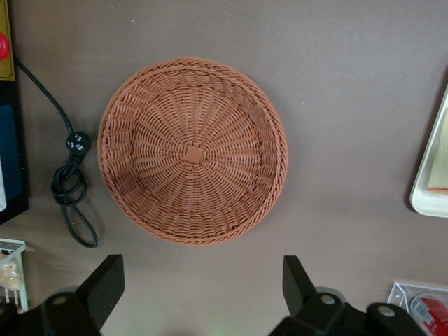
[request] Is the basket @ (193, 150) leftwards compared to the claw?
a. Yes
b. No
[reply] a
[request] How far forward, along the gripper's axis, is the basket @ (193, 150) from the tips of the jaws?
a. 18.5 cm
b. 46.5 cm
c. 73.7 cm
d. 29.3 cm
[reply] d
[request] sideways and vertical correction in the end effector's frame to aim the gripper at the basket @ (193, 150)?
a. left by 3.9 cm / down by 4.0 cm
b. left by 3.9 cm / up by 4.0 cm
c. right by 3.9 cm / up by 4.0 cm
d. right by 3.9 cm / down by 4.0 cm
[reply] b
